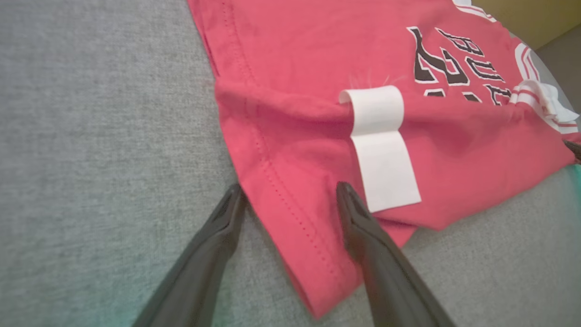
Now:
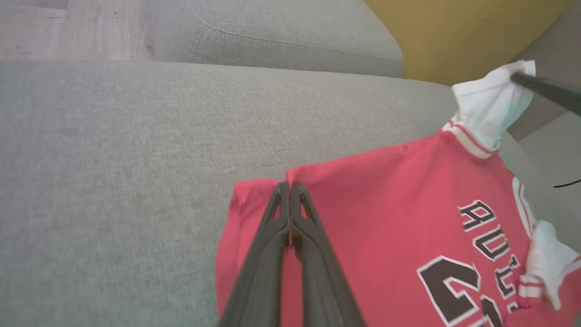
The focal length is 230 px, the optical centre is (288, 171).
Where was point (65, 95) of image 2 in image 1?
out of view
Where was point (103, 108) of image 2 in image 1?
out of view
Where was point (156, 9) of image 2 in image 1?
out of view
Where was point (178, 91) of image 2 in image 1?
out of view
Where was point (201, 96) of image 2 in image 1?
out of view
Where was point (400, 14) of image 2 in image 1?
out of view
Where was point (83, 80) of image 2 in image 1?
out of view
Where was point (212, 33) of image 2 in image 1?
out of view
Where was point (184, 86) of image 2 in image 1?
out of view
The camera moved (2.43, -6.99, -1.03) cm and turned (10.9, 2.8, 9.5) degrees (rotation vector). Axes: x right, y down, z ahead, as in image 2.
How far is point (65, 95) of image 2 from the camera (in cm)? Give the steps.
Match in image 1: out of view, so can't triangulate
Estimated depth ≈ 16.4 cm
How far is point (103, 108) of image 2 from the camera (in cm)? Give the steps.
Match in image 1: out of view, so can't triangulate
Estimated depth ≈ 16.8 cm
